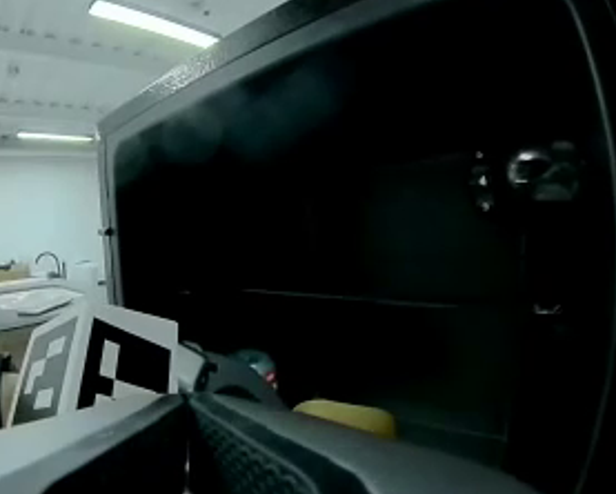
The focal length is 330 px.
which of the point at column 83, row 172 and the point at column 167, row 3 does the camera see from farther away Between the point at column 167, row 3 and the point at column 83, row 172, the one that lies farther from the camera is the point at column 83, row 172.
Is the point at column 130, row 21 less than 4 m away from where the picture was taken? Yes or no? Yes
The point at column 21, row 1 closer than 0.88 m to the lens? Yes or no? No
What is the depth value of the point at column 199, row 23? In camera coordinates, the point at column 199, row 23 has a depth of 2.8 m.
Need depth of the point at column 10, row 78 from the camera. The point at column 10, row 78 has a depth from the camera of 2.6 m.
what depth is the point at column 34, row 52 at Measured from the camera, the point at column 34, row 52 is 2.2 m away.
